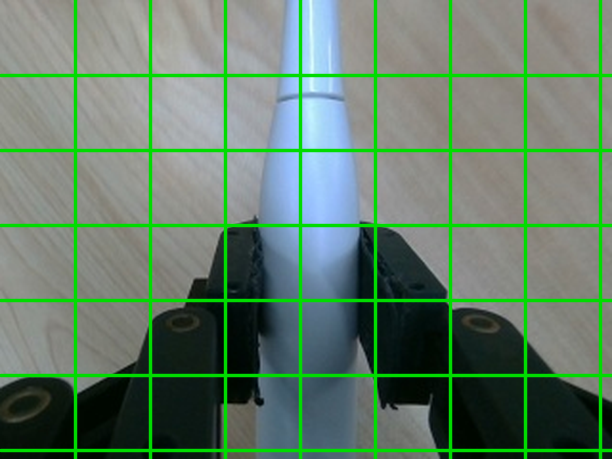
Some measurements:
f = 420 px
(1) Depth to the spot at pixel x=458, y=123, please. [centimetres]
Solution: I'd say 16.6 centimeters.
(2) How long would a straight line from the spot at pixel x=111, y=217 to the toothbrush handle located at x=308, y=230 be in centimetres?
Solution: Somewhere around 9.5 centimeters.
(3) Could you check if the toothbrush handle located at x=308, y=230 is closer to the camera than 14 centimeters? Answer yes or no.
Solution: yes
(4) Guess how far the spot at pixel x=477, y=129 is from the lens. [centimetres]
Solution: It's 16.6 centimeters away.
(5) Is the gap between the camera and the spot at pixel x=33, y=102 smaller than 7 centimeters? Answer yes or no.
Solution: no
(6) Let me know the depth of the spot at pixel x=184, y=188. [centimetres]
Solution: Approximately 15.4 centimeters.
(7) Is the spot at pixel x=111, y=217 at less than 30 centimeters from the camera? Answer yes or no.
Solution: yes
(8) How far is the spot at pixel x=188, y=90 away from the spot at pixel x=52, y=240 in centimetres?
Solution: approx 7.7 centimeters
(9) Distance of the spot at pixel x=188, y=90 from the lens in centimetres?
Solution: Somewhere near 15.7 centimeters.
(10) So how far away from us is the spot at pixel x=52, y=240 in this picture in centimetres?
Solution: About 14.8 centimeters.
